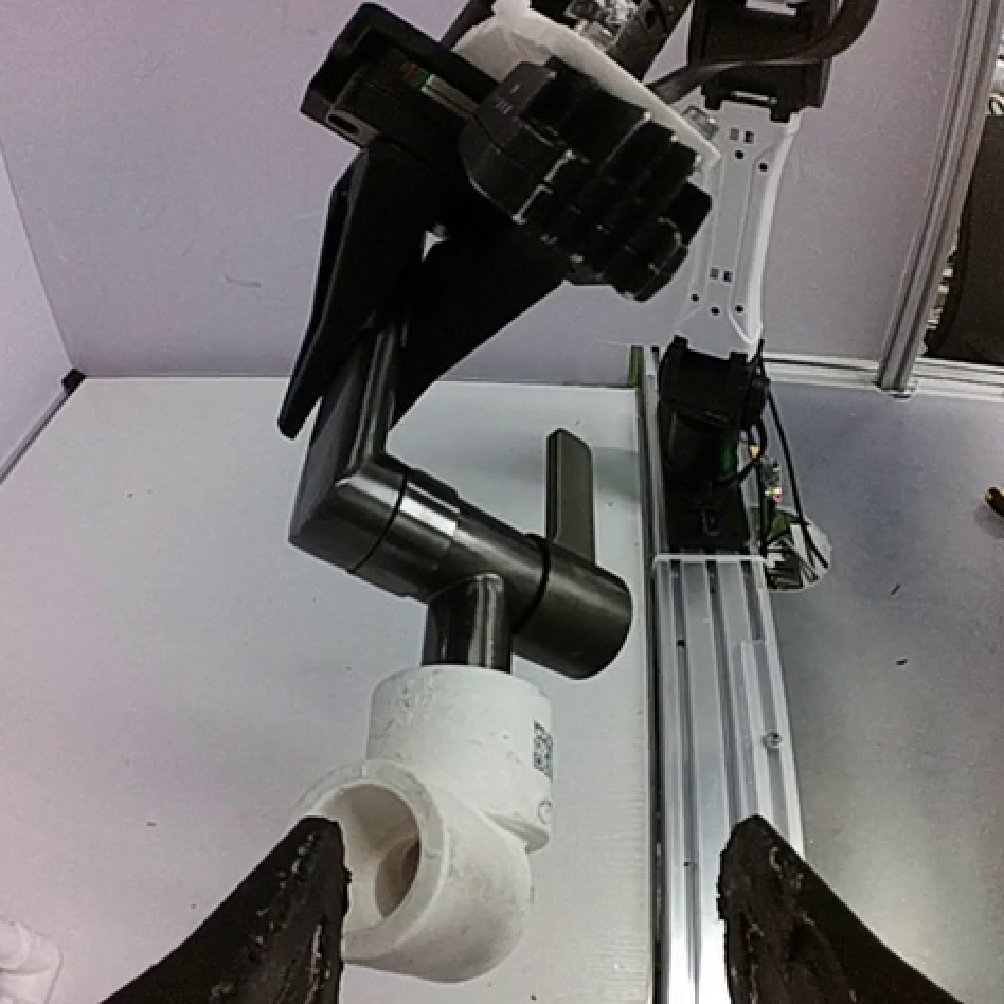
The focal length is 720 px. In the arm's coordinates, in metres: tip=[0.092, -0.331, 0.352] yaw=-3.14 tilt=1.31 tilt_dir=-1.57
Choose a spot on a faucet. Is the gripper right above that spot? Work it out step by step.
Faucet: at (475, 560)
Where the gripper would land: (542, 892)
Error right in the picture ≈ -0.014 m
Error up in the picture ≈ 0.068 m
Picture right, in the arm's axes = (cos(yaw), sin(yaw)) = (cos(-3.14), sin(-3.14)) = (-1.000, -0.002)
Picture up, in the arm's axes = (-sin(yaw), cos(yaw)) = (0.002, -1.000)
Move = error right × picture right + error up × picture up = -0.014 × (-1.000, -0.002) + 0.068 × (0.002, -1.000) = (0.014, -0.068) m
Target = tip + move = (0.092, -0.331) + (0.014, -0.068) = (0.106, -0.399) m
Length of the move = √(0.014² + (-0.068)²) = 0.069 m
Lined up (within 0.02 m)? 0.069 ≥ 0.02, so no
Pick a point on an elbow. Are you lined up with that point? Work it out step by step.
Elbow: at (443, 825)
Where the gripper would land: (542, 892)
Error right in the picture ≈ -0.014 m
Error up in the picture ≈ 0.004 m
Picture right, in the arm's axes = (cos(yaw), sin(yaw)) = (cos(-3.14), sin(-3.14)) = (-1.000, -0.002)
Picture up, in the arm's axes = (-sin(yaw), cos(yaw)) = (0.002, -1.000)
Move = error right × picture right + error up × picture up = -0.014 × (-1.000, -0.002) + 0.004 × (0.002, -1.000) = (0.014, -0.004) m
Target = tip + move = (0.092, -0.331) + (0.014, -0.004) = (0.106, -0.335) m
Length of the move = √(0.014² + (-0.004)²) = 0.015 m
Lined up (within 0.02 m)? 0.015 < 0.02, so yes
